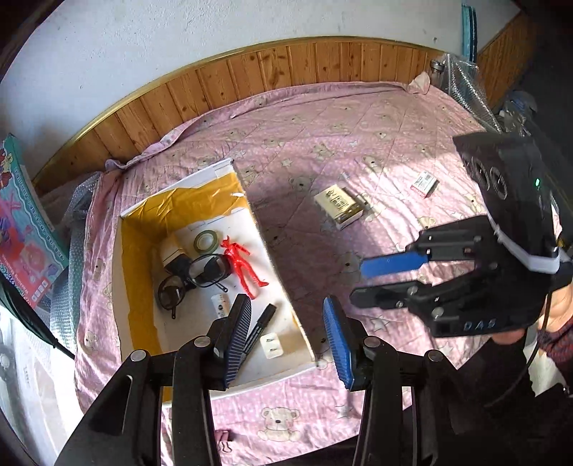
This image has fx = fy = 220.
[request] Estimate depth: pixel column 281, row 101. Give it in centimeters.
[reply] Pixel column 281, row 101 lies at roughly 62.5 cm from the camera.
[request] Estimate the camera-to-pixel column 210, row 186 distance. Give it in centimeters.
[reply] From the lens, pixel column 210, row 186 is about 33.4 cm away.
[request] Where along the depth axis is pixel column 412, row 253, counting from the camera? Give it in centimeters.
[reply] From where the picture was taken, pixel column 412, row 253 is about 18.0 cm away.
